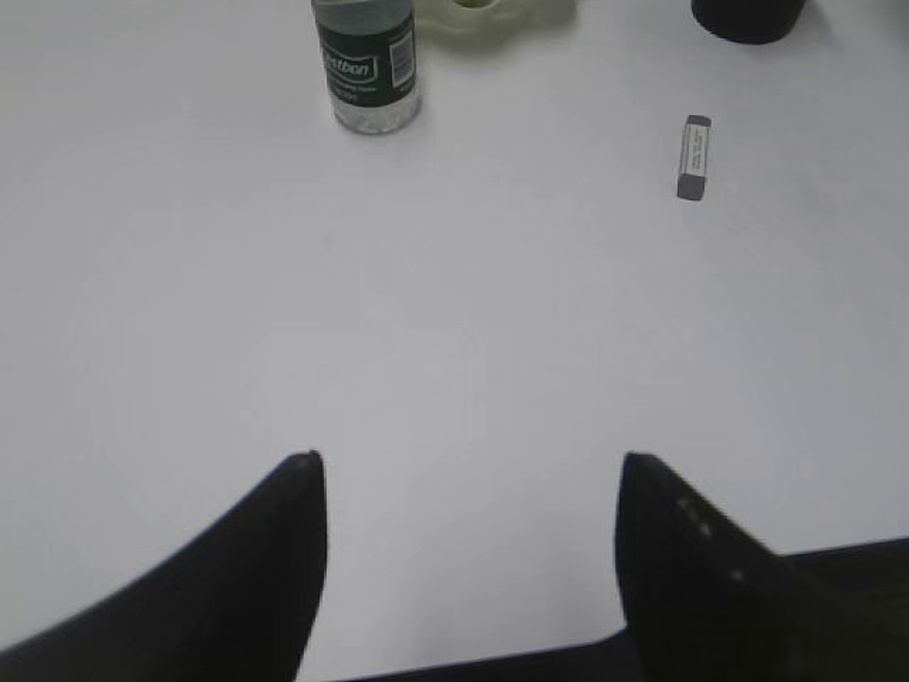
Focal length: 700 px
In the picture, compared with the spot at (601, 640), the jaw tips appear higher.
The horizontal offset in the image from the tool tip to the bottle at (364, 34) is 5.6 cm left.
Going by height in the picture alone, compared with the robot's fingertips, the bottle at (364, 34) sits higher.
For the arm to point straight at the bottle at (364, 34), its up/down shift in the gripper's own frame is 8.2 cm up.
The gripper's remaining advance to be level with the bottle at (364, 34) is 32.9 cm.
